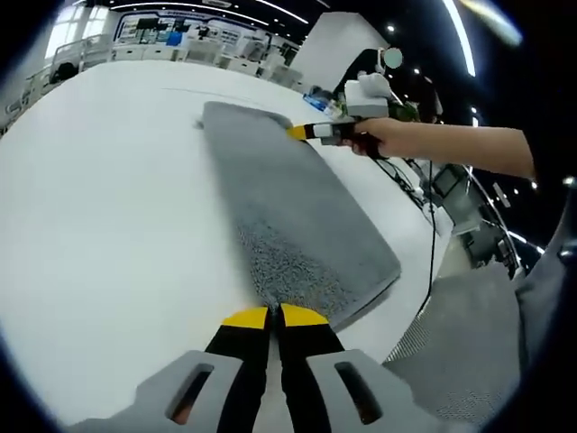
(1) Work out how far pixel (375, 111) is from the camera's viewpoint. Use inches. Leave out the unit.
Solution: 8.9
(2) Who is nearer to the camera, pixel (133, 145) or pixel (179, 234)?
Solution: pixel (179, 234)
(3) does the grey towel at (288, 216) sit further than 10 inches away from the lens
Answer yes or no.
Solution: no
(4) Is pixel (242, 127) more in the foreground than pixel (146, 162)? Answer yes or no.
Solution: no
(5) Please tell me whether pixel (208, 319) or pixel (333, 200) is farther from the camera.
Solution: pixel (333, 200)
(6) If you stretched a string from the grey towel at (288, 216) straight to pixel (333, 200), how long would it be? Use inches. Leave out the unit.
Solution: 3.0
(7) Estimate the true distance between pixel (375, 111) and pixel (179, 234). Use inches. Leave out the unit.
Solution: 11.5
